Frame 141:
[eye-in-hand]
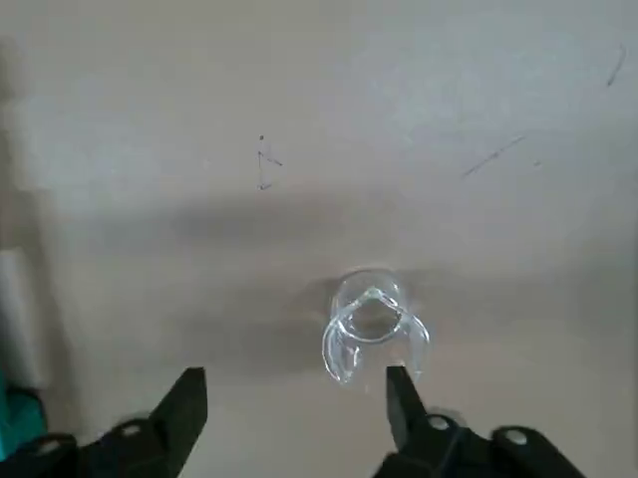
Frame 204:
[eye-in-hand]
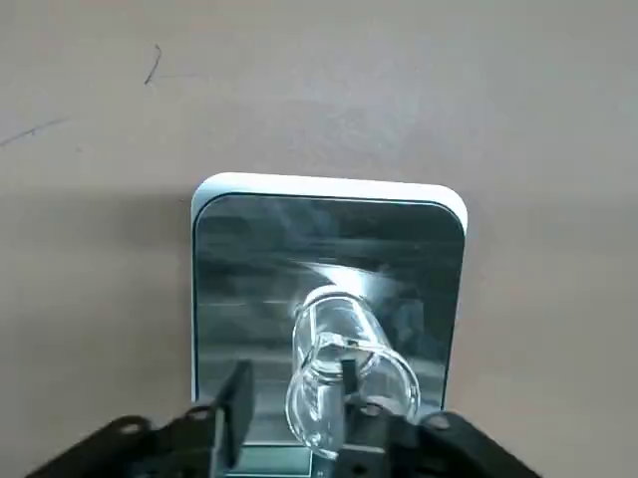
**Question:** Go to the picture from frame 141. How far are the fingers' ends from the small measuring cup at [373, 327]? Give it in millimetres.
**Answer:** 93 mm.

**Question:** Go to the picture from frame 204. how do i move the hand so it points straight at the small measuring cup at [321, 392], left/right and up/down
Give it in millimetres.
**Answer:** 9 mm right / 5 mm down.

